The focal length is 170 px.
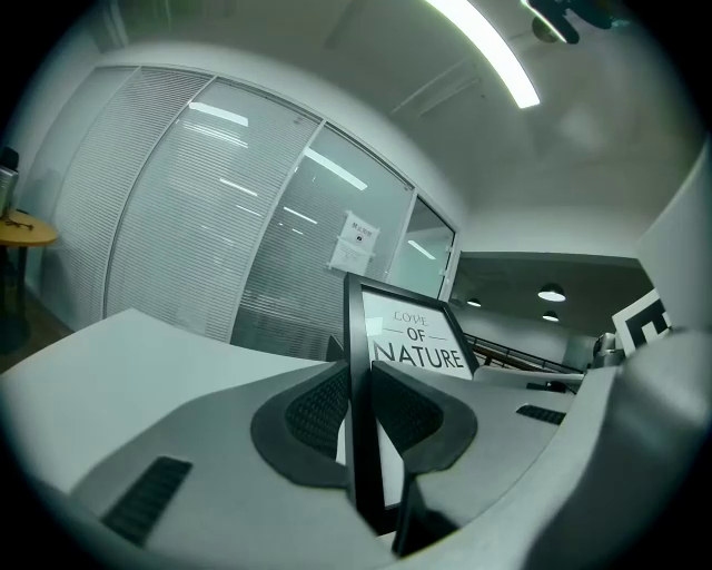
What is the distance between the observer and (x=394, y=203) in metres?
1.62

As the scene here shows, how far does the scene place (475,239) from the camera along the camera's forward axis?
85.97 inches

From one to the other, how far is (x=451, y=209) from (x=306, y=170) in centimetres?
199.5

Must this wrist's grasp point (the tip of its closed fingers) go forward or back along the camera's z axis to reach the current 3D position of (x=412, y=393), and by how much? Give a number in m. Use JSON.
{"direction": "back", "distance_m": 0.034}

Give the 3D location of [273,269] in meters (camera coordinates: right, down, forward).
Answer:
(-0.624, -0.088, 1.164)

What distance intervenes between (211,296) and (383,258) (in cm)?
147.4

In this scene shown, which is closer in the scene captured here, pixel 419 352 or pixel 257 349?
pixel 419 352

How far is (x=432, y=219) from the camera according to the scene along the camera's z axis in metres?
2.05

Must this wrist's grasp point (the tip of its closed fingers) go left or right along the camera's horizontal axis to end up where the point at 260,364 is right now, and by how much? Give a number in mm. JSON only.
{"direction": "left", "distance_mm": 379}

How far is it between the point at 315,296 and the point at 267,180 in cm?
97.2

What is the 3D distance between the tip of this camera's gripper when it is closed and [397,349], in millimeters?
36

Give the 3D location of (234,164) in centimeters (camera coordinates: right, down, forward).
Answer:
(-89.5, -85.5, 90.9)

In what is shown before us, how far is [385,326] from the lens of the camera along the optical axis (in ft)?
0.47

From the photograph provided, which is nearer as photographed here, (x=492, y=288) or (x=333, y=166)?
(x=333, y=166)

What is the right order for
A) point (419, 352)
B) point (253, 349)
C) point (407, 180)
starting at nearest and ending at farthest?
point (419, 352) → point (253, 349) → point (407, 180)

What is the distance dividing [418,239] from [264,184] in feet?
5.74

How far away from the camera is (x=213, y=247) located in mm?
935

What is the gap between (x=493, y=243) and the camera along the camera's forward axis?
1934 mm

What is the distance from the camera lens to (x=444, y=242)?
7.343 ft

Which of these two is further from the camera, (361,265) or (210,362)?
(361,265)

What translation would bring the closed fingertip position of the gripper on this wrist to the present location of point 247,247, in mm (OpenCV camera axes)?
(-786, -295, 945)

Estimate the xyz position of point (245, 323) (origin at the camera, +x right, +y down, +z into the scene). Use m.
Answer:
(-0.836, 0.310, 1.100)

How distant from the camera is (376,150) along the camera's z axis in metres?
1.41

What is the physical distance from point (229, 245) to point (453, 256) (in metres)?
2.62

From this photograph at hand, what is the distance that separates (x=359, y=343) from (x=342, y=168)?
5.193 feet

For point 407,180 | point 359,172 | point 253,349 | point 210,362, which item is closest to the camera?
point 210,362

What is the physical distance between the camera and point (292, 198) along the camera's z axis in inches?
45.54
